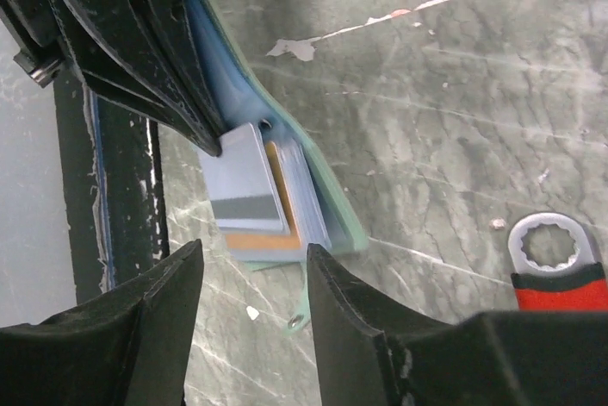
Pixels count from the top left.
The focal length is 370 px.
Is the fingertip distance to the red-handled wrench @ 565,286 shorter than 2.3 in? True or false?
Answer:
False.
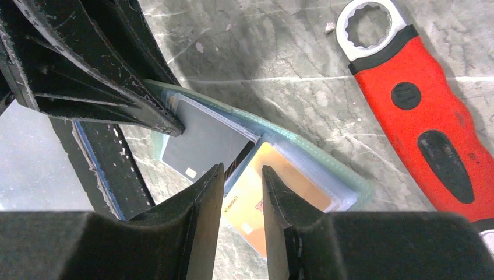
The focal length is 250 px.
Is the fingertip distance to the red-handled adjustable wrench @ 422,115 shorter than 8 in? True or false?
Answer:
True.
